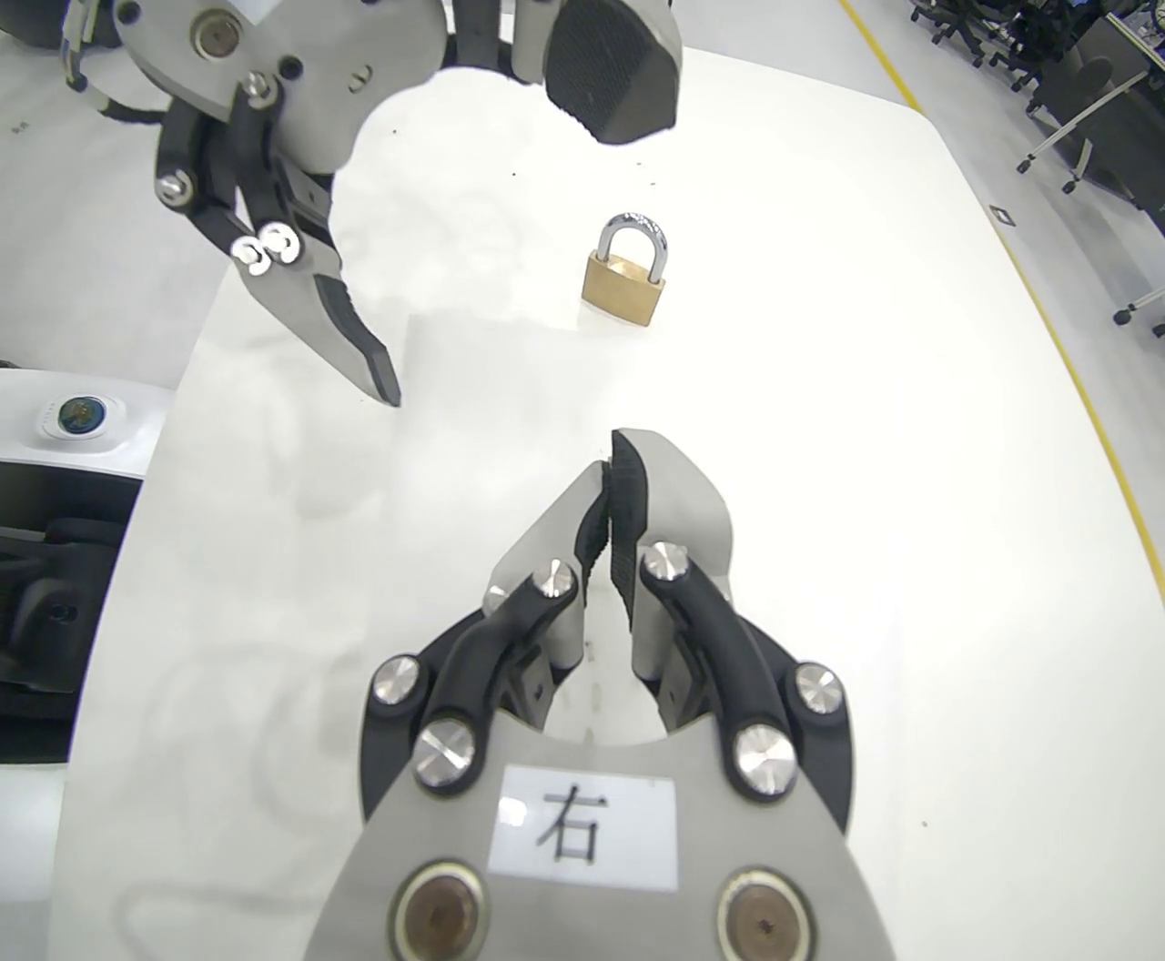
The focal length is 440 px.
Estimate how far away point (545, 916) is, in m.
0.043
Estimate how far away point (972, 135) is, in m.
2.255
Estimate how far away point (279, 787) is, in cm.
14.6
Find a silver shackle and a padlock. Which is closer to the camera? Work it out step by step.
Silver shackle: at (621, 221), depth: about 21.3 cm
Padlock: at (616, 285), depth: about 24.5 cm
Compare the depths: 21.3 < 24.5
Closer: silver shackle
